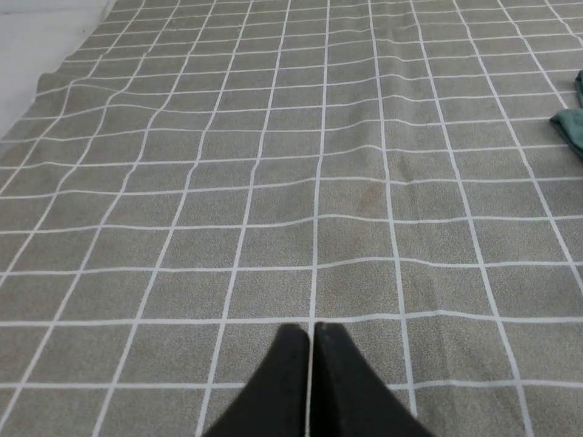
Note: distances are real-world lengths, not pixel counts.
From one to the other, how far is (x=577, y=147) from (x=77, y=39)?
0.54 m

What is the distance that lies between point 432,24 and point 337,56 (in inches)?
4.37

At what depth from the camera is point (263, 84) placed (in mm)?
501

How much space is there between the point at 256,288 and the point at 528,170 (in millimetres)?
198

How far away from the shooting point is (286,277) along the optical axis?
312 millimetres

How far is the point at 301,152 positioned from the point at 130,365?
0.20m

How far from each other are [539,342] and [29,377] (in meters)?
0.25

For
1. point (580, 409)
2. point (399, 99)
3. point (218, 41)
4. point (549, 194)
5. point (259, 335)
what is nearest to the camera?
point (580, 409)

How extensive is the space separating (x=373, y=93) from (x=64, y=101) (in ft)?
0.92

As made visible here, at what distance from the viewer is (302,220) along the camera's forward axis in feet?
1.14

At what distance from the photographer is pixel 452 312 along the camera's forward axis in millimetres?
280

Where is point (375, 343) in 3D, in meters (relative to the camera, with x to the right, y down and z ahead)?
(0.041, 0.062, 0.270)

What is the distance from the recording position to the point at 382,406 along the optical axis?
0.266 feet

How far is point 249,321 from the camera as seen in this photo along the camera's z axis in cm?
29.0

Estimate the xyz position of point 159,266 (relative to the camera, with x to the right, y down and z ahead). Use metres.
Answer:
(-0.079, 0.029, 0.331)

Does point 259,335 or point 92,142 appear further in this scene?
point 92,142

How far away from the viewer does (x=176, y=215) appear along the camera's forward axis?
1.204ft

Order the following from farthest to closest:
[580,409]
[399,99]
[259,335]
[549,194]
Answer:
[399,99]
[549,194]
[259,335]
[580,409]

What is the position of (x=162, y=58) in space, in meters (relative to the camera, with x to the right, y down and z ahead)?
(-0.131, -0.163, 0.565)

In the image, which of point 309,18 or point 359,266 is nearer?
point 359,266

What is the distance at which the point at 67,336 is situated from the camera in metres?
0.30

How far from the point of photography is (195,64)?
1.795 feet

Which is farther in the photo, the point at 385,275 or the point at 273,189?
the point at 273,189
